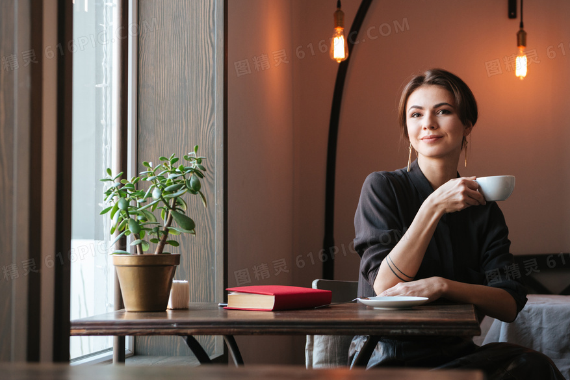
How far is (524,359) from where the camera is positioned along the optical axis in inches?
60.9

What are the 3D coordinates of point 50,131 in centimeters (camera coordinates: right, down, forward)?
(-48, -12, 129)

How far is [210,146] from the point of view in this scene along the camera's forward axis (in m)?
2.51

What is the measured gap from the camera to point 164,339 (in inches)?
91.4

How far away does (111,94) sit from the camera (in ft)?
7.02

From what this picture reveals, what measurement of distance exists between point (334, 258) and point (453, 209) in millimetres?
2952

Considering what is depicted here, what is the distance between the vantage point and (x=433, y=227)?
1584 millimetres

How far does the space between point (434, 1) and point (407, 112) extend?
2.94 metres

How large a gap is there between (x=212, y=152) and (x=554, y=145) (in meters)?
2.88

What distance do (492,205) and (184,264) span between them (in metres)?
1.20

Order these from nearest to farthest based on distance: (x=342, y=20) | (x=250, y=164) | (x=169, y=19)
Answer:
(x=169, y=19) → (x=250, y=164) → (x=342, y=20)

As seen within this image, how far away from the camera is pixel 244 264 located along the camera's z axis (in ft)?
9.71

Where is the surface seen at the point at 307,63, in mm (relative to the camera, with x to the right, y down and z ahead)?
(164, -931, 4537)

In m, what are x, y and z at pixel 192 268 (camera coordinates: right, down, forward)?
(-0.36, 0.31, 2.44)

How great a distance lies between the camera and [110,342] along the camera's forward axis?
2.10 metres

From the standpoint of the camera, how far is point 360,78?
14.8 ft

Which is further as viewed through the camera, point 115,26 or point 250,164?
point 250,164

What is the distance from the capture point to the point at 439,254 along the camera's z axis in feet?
5.82

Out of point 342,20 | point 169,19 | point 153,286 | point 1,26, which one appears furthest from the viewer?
point 342,20

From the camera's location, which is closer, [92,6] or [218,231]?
[92,6]

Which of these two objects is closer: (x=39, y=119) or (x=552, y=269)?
(x=39, y=119)

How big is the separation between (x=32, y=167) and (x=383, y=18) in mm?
3718

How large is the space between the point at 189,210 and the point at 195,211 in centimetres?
2
